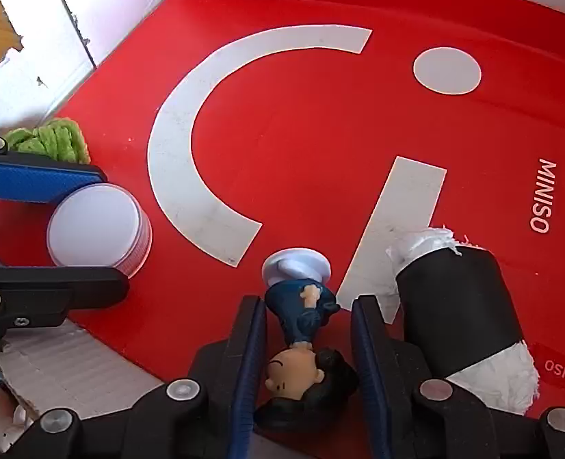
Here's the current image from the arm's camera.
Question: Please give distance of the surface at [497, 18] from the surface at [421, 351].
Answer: 0.166 m

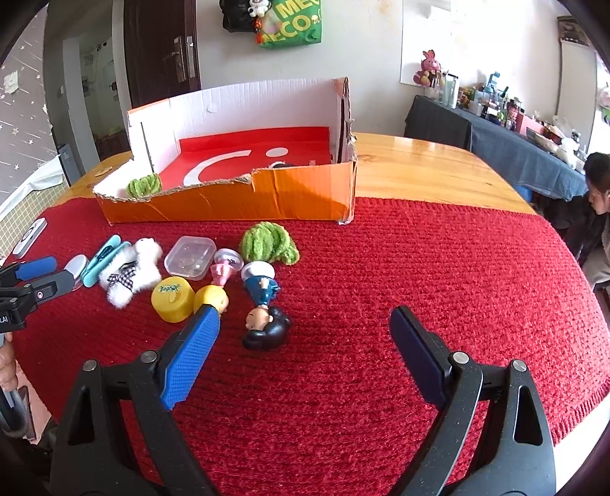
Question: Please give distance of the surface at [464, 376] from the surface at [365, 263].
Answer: 0.114 m

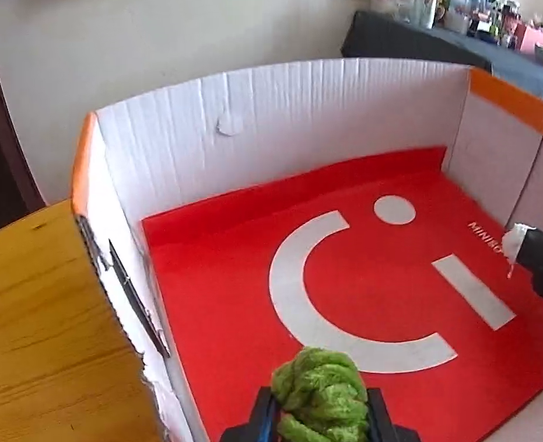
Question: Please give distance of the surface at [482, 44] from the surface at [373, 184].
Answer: 0.989 m

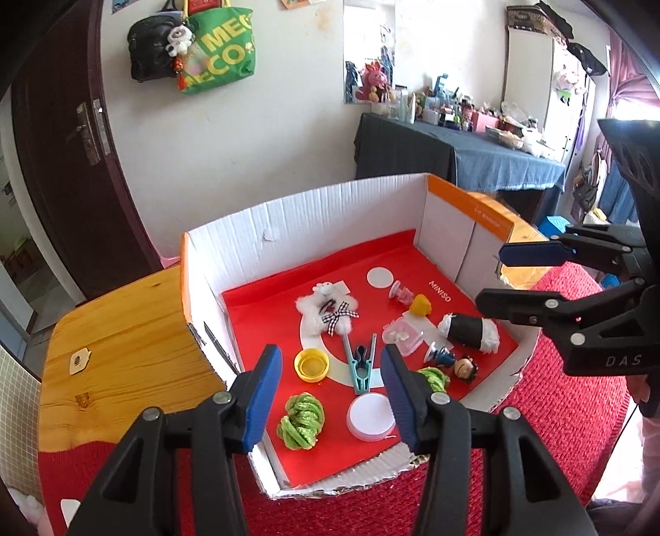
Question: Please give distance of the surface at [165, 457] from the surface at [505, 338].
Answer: 0.290 m

